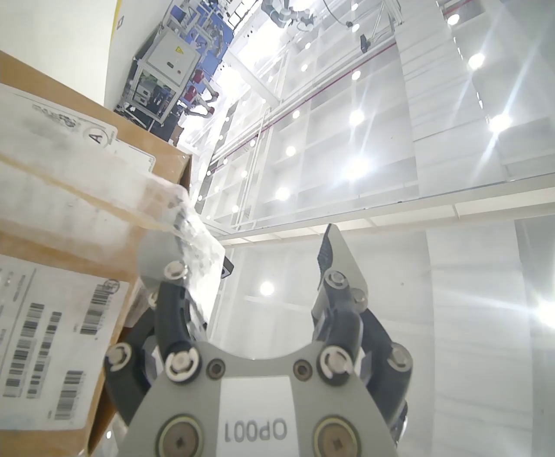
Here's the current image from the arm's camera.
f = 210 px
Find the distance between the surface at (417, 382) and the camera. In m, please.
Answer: 4.84 m
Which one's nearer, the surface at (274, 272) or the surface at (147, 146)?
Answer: the surface at (147, 146)
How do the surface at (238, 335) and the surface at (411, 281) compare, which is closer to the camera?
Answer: the surface at (411, 281)
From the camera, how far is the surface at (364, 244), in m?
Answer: 6.21 m
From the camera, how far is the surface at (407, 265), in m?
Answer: 5.51 m
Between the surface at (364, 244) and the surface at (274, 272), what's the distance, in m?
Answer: 3.10 m
